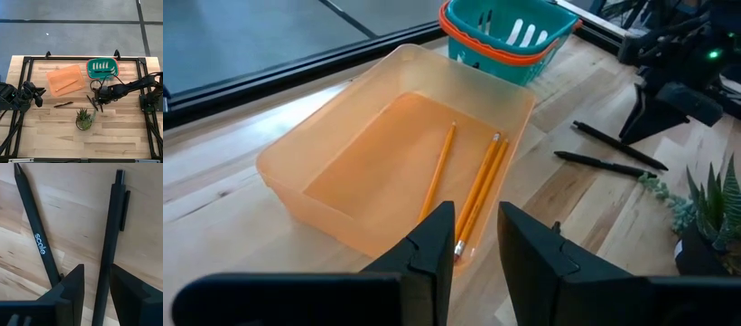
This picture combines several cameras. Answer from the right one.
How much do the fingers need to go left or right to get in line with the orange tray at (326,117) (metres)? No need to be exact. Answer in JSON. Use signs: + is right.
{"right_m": -0.14}
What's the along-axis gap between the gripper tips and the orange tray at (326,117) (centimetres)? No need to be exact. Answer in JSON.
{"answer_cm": 19}
